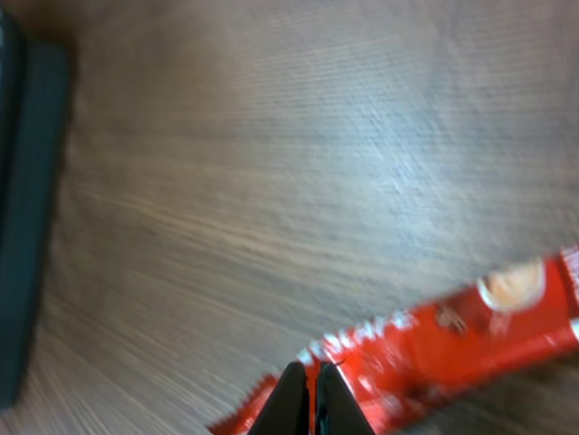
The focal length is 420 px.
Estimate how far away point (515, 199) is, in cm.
10.4
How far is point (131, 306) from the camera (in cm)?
22.6
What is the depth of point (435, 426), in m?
0.11
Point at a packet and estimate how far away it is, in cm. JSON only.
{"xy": [546, 308], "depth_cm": 8.5}
